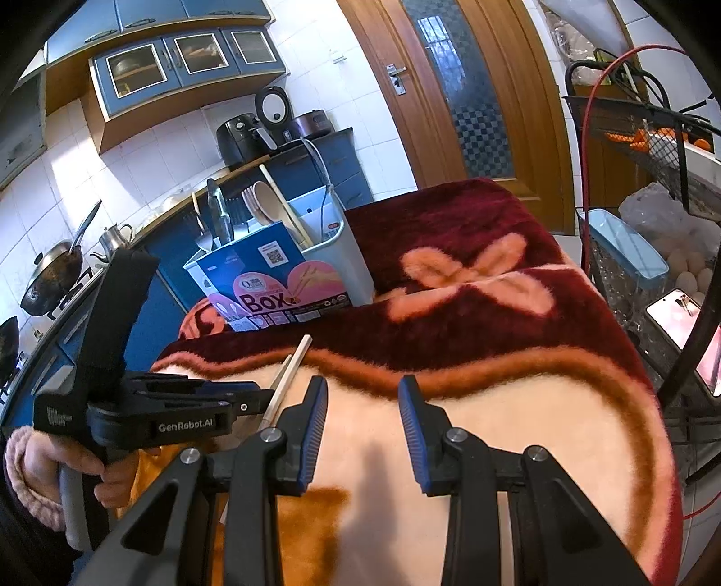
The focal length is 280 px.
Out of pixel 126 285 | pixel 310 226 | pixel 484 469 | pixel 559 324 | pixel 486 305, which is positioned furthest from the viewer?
pixel 310 226

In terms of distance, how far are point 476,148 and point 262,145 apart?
3.395 feet

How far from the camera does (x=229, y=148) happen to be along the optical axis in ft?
3.379

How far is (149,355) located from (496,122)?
1.663m

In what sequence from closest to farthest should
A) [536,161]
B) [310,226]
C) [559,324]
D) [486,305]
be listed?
[559,324]
[486,305]
[310,226]
[536,161]

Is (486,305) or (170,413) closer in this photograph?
(170,413)

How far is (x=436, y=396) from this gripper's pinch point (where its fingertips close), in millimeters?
57

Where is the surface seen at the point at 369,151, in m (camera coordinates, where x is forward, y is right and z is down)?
(1.386, 0.045, -0.919)

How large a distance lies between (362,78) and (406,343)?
1.525m

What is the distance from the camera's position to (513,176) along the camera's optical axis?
43.85 inches

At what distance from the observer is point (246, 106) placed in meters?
1.256

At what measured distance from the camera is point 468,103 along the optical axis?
3.136 feet

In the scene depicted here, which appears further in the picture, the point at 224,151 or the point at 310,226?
the point at 224,151

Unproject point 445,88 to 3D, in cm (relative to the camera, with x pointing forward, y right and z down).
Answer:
(94.5, 40.2, -107.0)

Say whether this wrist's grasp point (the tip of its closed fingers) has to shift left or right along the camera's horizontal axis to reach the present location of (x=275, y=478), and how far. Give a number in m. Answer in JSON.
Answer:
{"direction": "left", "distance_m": 0.025}

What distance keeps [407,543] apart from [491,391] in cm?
9.8

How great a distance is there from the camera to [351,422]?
169 mm

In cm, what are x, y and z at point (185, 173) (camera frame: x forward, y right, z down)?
(106.2, -89.0, -70.8)

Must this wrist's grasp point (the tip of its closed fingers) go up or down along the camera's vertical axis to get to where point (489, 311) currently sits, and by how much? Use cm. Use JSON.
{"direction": "up", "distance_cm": 3.7}

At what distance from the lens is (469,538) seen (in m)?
0.041

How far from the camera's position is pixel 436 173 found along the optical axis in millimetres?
1290

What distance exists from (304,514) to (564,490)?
135 mm

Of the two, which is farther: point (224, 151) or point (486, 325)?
point (224, 151)

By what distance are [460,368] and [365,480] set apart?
0.300ft

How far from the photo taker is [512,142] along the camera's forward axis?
997 millimetres

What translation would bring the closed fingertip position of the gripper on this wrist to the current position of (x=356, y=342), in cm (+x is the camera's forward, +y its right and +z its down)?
(9.6, -0.5, -1.2)

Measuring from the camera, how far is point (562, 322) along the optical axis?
6.21 inches
